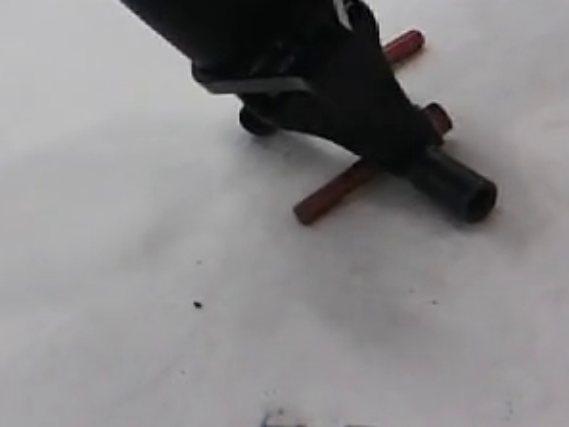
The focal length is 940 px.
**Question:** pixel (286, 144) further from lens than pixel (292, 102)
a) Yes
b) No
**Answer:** a

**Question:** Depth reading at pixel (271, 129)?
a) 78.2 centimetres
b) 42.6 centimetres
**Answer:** b

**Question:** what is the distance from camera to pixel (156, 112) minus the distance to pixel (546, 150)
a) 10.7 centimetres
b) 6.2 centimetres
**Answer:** a

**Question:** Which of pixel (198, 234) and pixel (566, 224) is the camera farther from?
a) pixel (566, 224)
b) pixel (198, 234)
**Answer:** b

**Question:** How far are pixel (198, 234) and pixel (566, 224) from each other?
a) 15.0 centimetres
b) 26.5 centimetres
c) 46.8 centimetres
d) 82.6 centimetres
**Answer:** a

